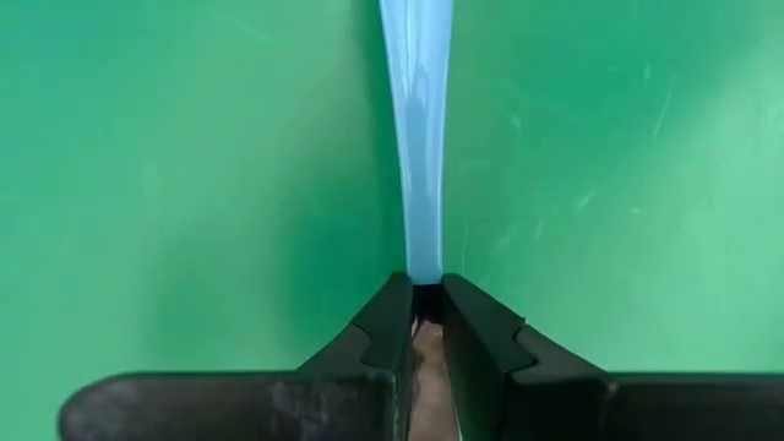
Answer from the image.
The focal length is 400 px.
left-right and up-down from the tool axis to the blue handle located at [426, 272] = 0.1 inches left; 0.2 inches up
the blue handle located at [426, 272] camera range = 4.3 inches
